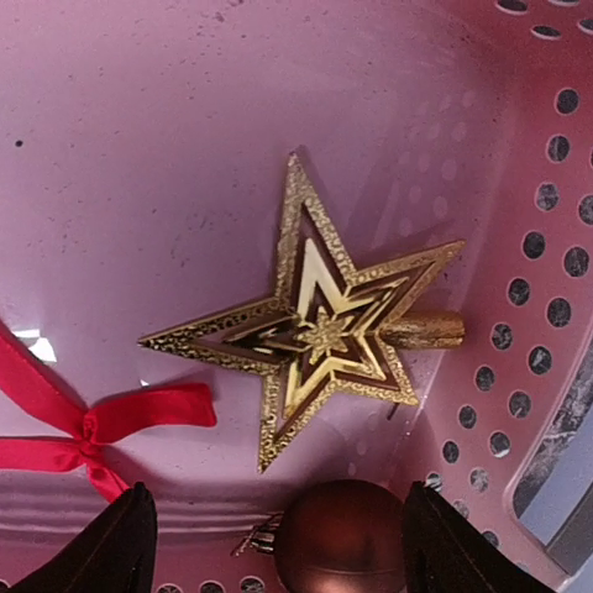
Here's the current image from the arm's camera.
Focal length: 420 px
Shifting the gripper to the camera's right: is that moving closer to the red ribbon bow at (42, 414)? no
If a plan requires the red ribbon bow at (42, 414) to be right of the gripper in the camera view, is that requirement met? no
